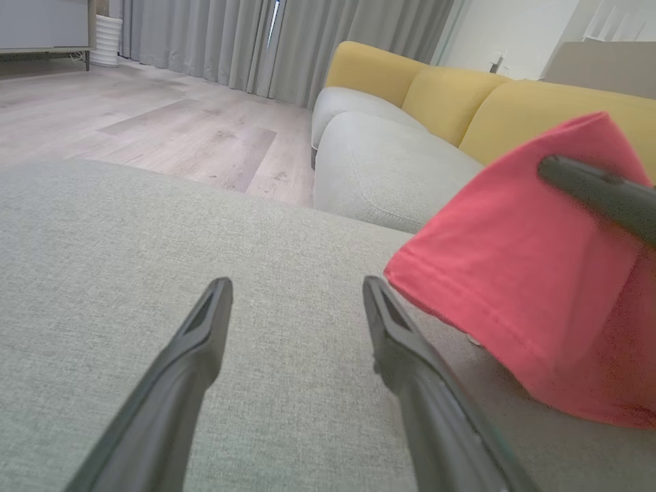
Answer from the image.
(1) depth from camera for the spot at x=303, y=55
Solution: approximately 328.0 centimetres
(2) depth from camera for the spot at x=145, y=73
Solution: approximately 274.4 centimetres
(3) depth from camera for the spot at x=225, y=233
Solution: approximately 29.3 centimetres
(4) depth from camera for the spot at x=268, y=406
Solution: approximately 16.4 centimetres
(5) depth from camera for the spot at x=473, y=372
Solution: approximately 23.2 centimetres
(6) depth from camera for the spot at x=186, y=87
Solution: approximately 275.2 centimetres
